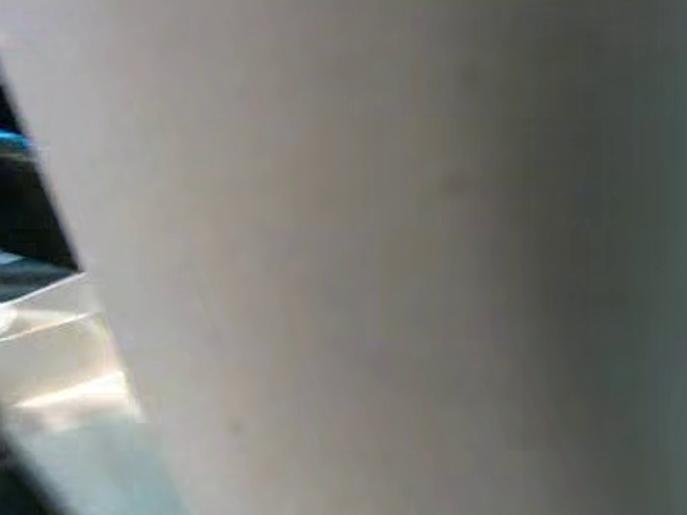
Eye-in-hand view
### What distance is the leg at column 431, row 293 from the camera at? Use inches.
about 1.7 inches

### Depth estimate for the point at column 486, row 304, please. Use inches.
about 1.6 inches

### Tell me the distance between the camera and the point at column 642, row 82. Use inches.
about 1.5 inches

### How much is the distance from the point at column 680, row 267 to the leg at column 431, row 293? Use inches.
about 0.6 inches

